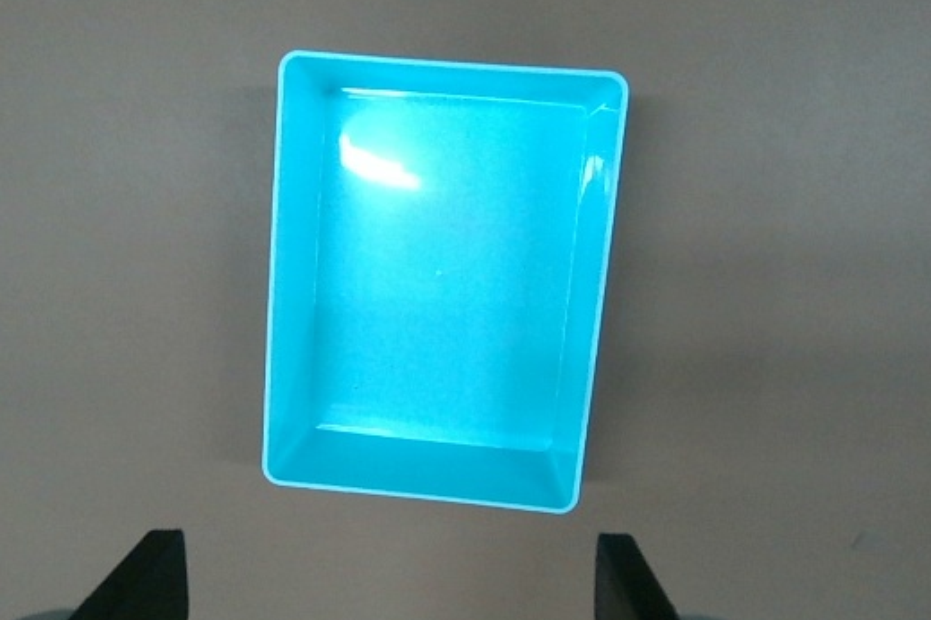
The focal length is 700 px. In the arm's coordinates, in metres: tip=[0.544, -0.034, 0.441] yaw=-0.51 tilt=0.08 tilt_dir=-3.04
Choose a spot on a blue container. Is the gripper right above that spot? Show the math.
Blue container: at (438, 303)
Spot straight below the gripper: (454, 314)
Gap right in the image ≈ -0.013 m
Gap up in the image ≈ 0.010 m
Image right, in the arm's axes = (cos(yaw), sin(yaw)) = (cos(-0.51), sin(-0.51)) = (0.873, -0.488)
Image up, in the arm's axes = (-sin(yaw), cos(yaw)) = (0.488, 0.873)
Move = gap right × image right + gap up × image up = -0.013 × (0.873, -0.488) + 0.010 × (0.488, 0.873) = (-0.006, 0.015) m
Goal = tip + move = (0.544, -0.034) + (-0.006, 0.015) = (0.538, -0.019) m
Distance to move = √((-0.006)² + 0.015²) = 0.016 m
Lined up (within 0.02 m)? 0.016 < 0.02, so yes
